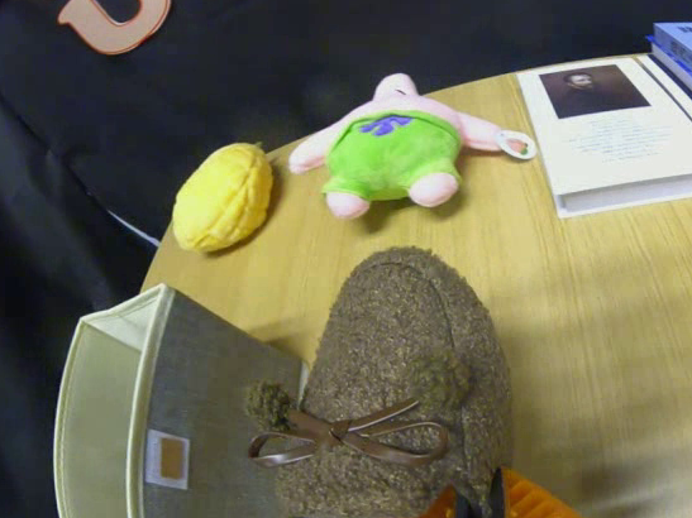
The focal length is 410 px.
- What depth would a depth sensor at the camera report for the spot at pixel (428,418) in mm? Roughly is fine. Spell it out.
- One hundred twenty-two millimetres
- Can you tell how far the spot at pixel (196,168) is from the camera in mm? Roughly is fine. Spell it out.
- Nine hundred thirty-four millimetres
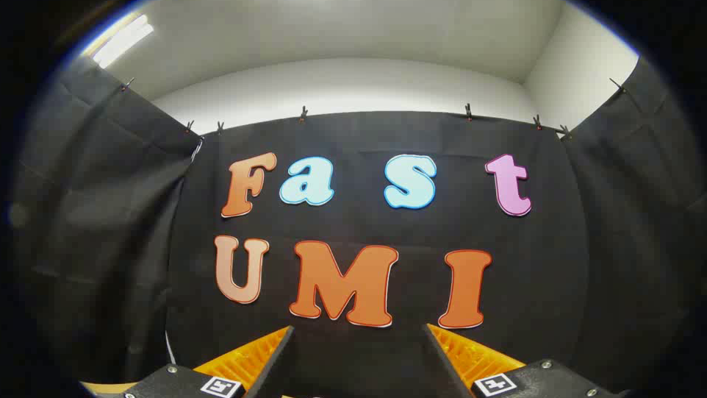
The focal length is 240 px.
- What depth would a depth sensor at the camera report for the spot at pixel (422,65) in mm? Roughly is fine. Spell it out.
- One thousand seven hundred three millimetres
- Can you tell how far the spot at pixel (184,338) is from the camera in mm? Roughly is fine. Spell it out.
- Seven hundred sixty-eight millimetres
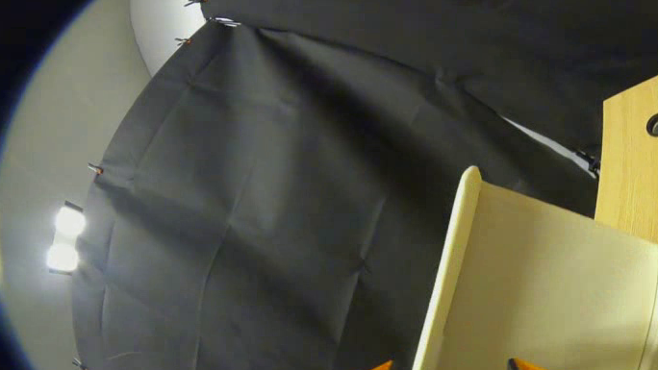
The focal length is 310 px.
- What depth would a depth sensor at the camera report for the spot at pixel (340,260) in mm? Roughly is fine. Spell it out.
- Seven hundred fifty-one millimetres
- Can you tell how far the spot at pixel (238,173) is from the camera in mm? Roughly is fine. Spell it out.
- Eight hundred seventy-seven millimetres
